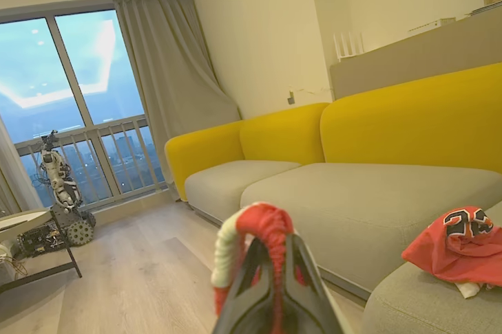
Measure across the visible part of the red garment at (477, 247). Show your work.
Real size ≈ 11.0 cm
Opposite edges: (472, 282), (483, 211)
Size in pixels = √((483 - 472)² + (282 - 211)²) = 72 px
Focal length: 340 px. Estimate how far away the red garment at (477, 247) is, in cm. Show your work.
Distance = focal length × real size / size in pixels = 340 × 11.0 / 72 = 51.9 cm
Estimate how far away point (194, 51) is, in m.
3.561
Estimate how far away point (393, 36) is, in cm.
204.8
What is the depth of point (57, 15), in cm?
316.7
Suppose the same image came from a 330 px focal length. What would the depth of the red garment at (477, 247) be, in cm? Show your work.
Distance = focal length × real size / size in pixels = 330 × 11.0 / 72 = 50.4 cm
